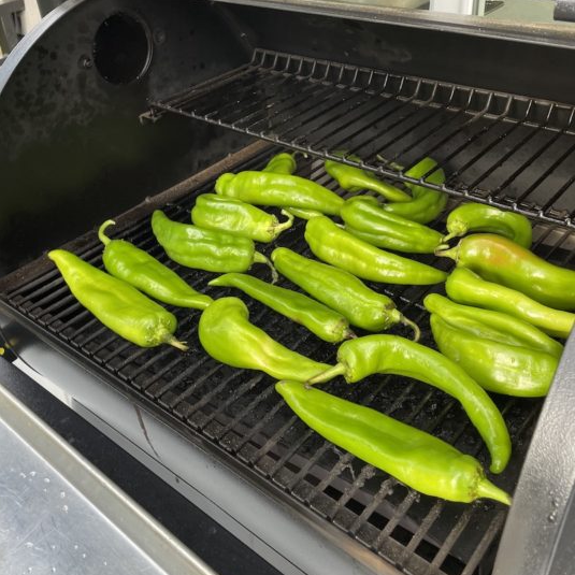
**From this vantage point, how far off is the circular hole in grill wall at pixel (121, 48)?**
1.33 m

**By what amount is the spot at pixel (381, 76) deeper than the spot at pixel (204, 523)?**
0.27 m

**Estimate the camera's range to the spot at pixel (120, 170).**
1.38 m

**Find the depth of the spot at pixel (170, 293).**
1.19 m

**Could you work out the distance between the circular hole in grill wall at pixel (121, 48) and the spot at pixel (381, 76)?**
0.36 m

